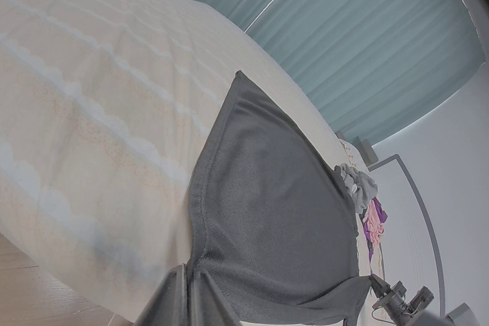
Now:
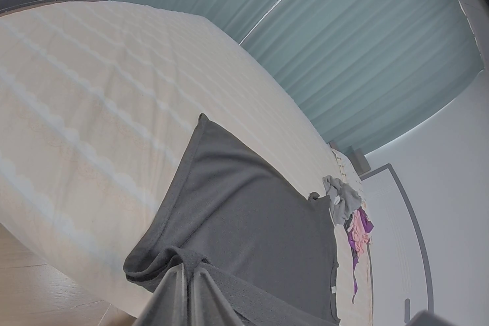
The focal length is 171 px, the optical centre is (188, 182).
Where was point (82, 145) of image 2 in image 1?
[84, 101]
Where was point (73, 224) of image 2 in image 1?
[69, 207]
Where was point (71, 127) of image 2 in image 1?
[71, 80]
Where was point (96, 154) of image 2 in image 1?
[104, 112]
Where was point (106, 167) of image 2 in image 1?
[118, 129]
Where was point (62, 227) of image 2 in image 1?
[52, 212]
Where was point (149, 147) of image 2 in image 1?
[172, 110]
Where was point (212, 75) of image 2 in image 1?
[226, 52]
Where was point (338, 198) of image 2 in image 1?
[355, 186]
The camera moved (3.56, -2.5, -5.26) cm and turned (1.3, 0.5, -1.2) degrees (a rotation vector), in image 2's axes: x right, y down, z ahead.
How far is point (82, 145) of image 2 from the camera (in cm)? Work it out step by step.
Same point in image 1: (84, 101)
Lens distortion: too large to triangulate
Depth by eye: about 17.7 cm
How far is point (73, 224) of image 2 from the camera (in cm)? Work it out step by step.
Same point in image 1: (69, 207)
Lens distortion: too large to triangulate
Depth by eye: about 14.7 cm
